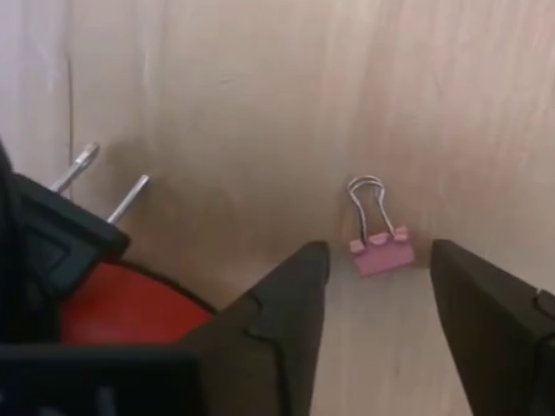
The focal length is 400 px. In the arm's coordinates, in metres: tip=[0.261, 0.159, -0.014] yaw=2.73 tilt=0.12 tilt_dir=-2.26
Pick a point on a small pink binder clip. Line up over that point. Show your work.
Small pink binder clip: pixel (382, 251)
Spot straight below the gripper: (375, 262)
Gap right in the image ≈ 0.002 m
Gap up in the image ≈ 0.004 m
Image right, in the arm's axes = (cos(yaw), sin(yaw)) = (cos(2.73), sin(2.73)) = (-0.916, 0.400)
Image up, in the arm's axes = (-sin(yaw), cos(yaw)) = (-0.400, -0.916)
Move = gap right × image right + gap up × image up = 0.002 × (-0.916, 0.400) + 0.004 × (-0.400, -0.916) = (-0.003, -0.003) m
Goal = tip + move = (0.261, 0.159) + (-0.003, -0.003) = (0.258, 0.156) m
Length of the move = √((-0.003)² + (-0.003)²) = 0.004 m
Lined up before moving (within 0.02 m)? 0.004 < 0.02, so yes
